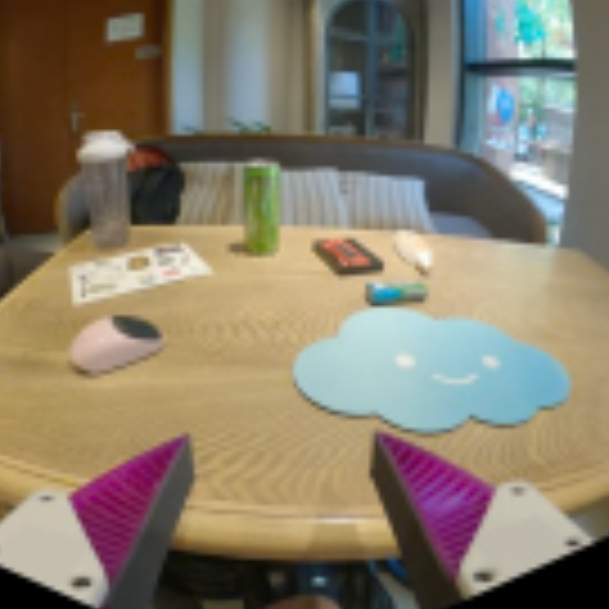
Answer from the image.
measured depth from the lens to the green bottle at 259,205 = 62 centimeters
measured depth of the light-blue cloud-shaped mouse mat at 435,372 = 39 centimeters
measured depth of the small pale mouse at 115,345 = 37 centimeters
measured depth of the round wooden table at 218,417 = 33 centimeters
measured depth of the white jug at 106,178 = 60 centimeters
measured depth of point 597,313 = 52 centimeters
